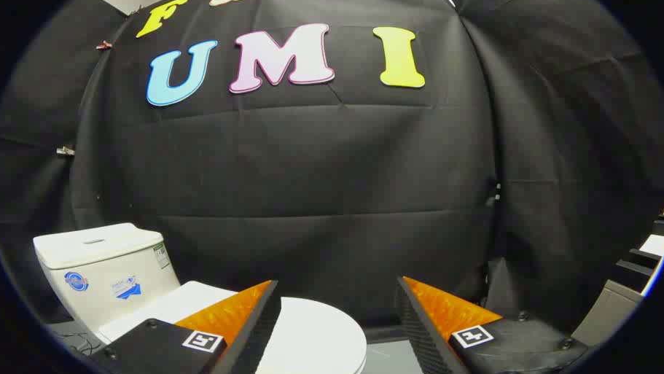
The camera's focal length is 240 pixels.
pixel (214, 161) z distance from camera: 30 inches
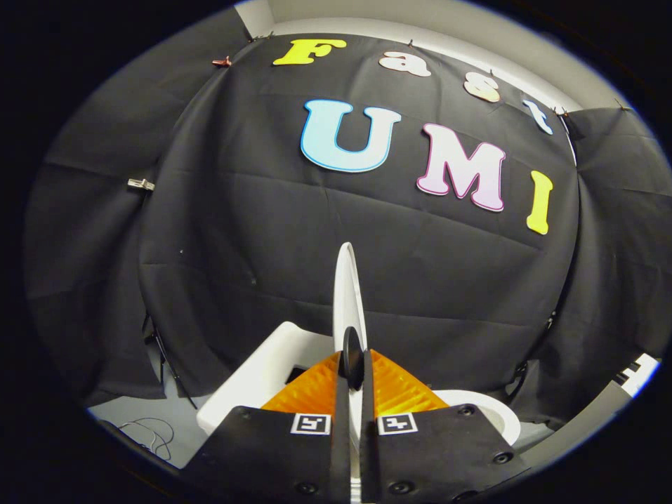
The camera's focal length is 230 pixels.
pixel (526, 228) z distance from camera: 29 inches
